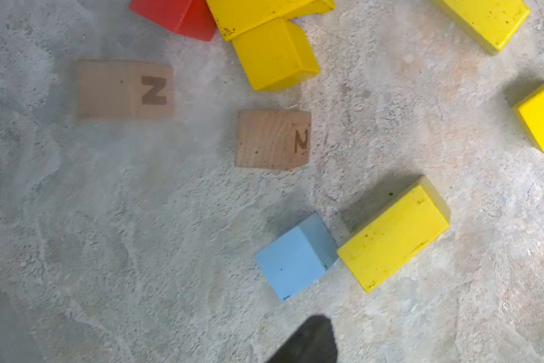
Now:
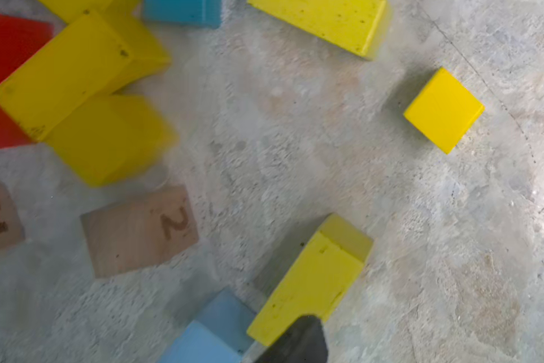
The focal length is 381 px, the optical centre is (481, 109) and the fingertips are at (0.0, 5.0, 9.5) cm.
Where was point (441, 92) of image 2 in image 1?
out of view
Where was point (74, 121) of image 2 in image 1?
[258, 33]
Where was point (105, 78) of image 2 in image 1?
[293, 6]
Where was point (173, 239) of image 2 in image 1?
[297, 154]
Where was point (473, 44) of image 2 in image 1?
out of view
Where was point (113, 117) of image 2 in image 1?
[288, 39]
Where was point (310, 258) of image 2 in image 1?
[408, 205]
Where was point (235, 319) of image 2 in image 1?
[324, 239]
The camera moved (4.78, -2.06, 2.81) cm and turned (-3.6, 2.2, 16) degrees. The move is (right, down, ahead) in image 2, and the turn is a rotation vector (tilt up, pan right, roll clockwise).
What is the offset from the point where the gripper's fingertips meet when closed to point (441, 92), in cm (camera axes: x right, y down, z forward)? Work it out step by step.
Match in image 1: out of view, so can't triangulate
Depth ≈ 18.7 cm
Right of the camera = (x - centre x) · depth / focal length = (441 - 481) · 18.7 / 381 = -2.0 cm
Down from the camera = (y - centre y) · depth / focal length = (92 - 109) · 18.7 / 381 = -0.8 cm
Offset = (right, down, depth) - fingertips = (-2.0, -0.8, 18.7) - (0.0, 5.0, 9.5) = (-2.0, -5.8, 9.2) cm
If I closed now, would that point be between the fingertips? no
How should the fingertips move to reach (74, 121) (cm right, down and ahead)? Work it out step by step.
Match in image 1: (258, 33)
Lens distortion: small
Without the rotation = (258, 33) rotated by (3.6, -2.2, -16) degrees = (220, 75)
Shift in x = 220 - 74 = 146 px
Pixels from centre = 220 - 481 = -261 px
Depth = (focal length · move right - pixels from centre · move ahead) / shift = (381 · 4.78 - (-261) · 2.81) / 146 = (1821.18 - (-733.41)) / 146 = 2554.59 / 146 = 17.5 cm
Right of the camera = (x - centre x) · depth / focal length = (74 - 481) · 17.5 / 381 = -18.7 cm
Down from the camera = (y - centre y) · depth / focal length = (121 - 109) · 17.5 / 381 = 0.6 cm
Offset = (right, down, depth) - fingertips = (-18.7, 0.6, 17.5) - (0.0, 5.0, 9.5) = (-18.7, -4.4, 8.0) cm
If I closed now, would that point be between the fingertips? no
